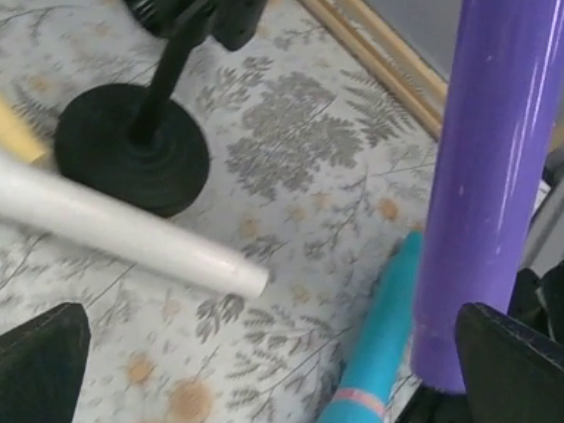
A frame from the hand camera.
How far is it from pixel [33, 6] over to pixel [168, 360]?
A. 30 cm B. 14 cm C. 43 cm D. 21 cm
A
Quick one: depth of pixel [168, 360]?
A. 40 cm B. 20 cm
A
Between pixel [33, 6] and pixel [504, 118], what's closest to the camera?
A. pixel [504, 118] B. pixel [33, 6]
A
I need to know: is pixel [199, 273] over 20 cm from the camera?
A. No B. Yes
B
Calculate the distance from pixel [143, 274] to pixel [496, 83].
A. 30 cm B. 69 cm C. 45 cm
A
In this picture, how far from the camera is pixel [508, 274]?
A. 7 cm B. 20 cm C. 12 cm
B
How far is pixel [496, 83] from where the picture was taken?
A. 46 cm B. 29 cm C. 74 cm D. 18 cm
D
